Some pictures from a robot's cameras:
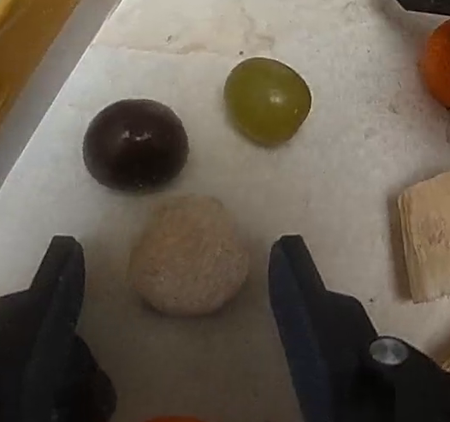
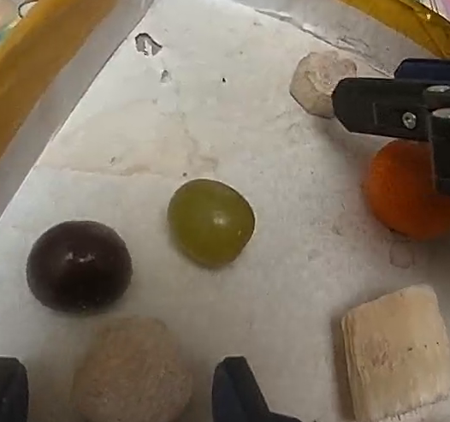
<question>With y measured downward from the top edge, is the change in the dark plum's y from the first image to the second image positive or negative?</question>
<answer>positive</answer>
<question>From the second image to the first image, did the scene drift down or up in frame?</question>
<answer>up</answer>
